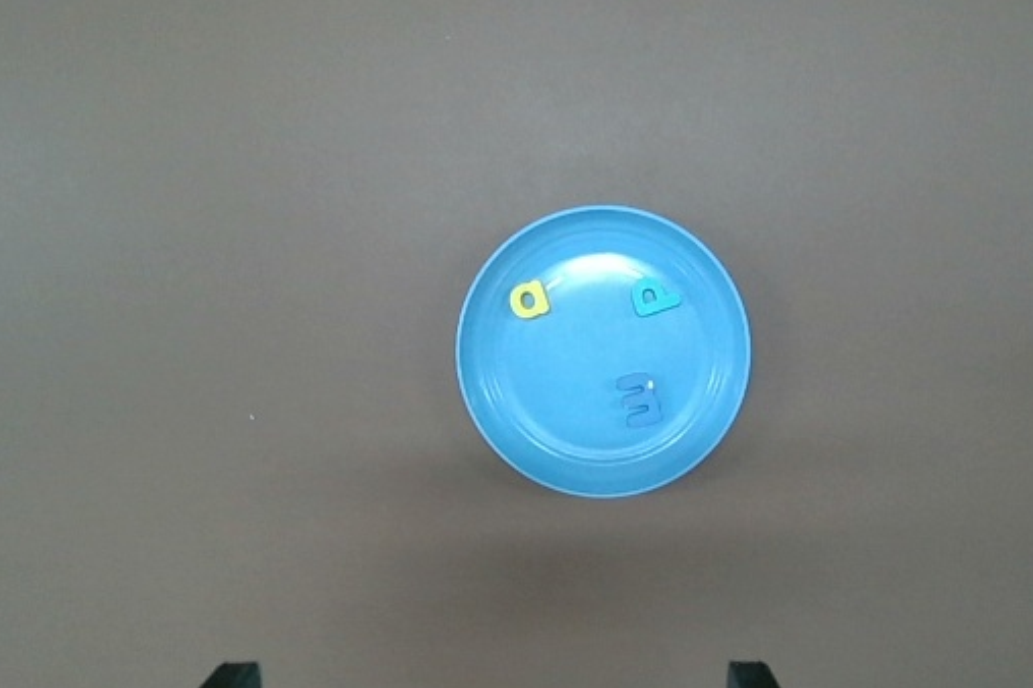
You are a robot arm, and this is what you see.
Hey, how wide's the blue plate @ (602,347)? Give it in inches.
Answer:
7.7 in
